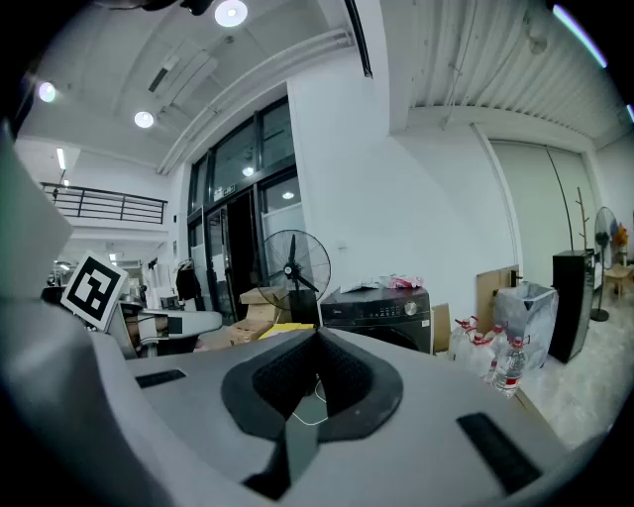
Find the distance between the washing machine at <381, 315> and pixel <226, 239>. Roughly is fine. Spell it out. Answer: Two hundred seventy-three centimetres
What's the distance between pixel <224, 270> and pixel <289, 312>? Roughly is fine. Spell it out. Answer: One hundred sixty centimetres
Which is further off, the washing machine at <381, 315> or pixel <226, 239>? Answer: Pixel <226, 239>
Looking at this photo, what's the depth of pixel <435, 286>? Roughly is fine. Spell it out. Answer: One hundred twenty centimetres
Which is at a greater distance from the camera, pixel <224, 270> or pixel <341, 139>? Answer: Pixel <224, 270>
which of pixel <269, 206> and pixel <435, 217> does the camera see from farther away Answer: Pixel <269, 206>
